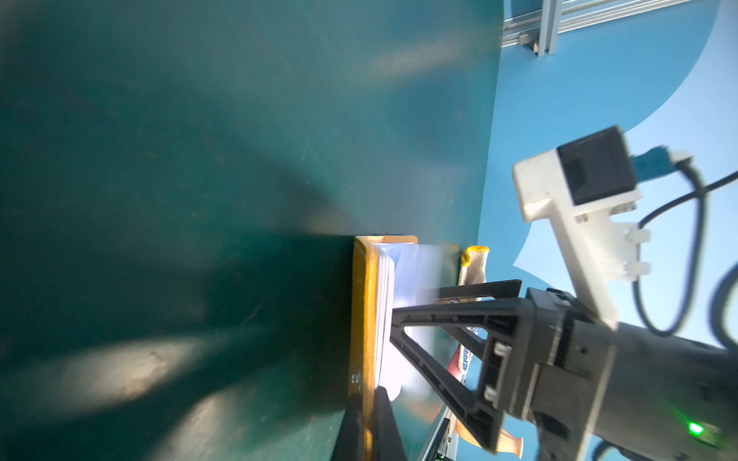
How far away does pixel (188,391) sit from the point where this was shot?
7.8 centimetres.

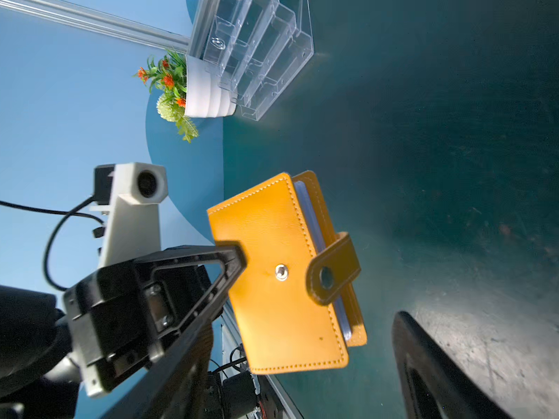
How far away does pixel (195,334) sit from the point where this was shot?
8.8 centimetres.

